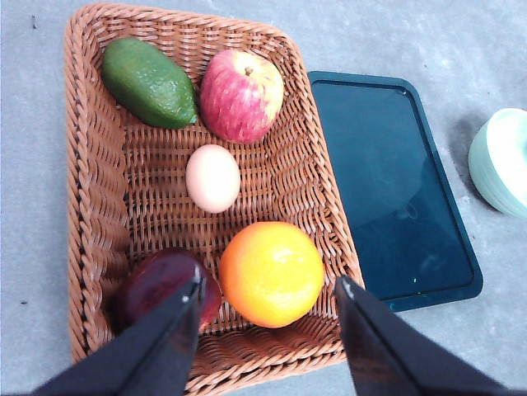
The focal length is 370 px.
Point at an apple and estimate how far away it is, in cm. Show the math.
Location: (240, 96)
Opposite edges: (224, 138), (256, 54)
Size in the image = √((256 - 224)² + (138 - 54)²) = 90 px
Real size ≈ 7.6 cm
Distance = focal length × real size / size in the image = 370 × 7.6 / 90 = 31.2 cm
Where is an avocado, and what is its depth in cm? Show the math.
Location: (149, 82)
Opposite edges: (130, 111), (170, 58)
Size in the image = √((170 - 130)² + (111 - 58)²) = 66 px
Real size ≈ 5.4 cm
Distance = focal length × real size / size in the image = 370 × 5.4 / 66 = 30.3 cm
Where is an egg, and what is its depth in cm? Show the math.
Location: (212, 177)
Opposite edges: (212, 144), (212, 213)
Size in the image = 213 - 144 = 69 px
Real size ≈ 5.6 cm
Distance = focal length × real size / size in the image = 370 × 5.6 / 69 = 30.0 cm
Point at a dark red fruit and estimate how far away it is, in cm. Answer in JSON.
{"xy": [160, 281], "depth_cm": 23.1}
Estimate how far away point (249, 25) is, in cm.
34.6
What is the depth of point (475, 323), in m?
0.39
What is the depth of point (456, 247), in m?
0.41
